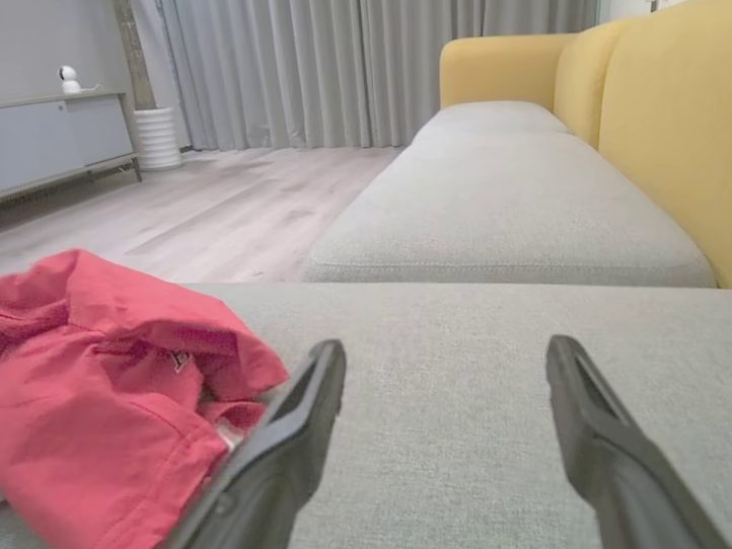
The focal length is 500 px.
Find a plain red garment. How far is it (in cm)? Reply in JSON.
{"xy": [39, 403], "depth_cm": 21.9}
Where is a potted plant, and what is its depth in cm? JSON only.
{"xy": [156, 133], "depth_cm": 307.2}
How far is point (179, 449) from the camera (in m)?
0.23
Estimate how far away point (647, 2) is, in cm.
210.2
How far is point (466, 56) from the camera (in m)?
2.65
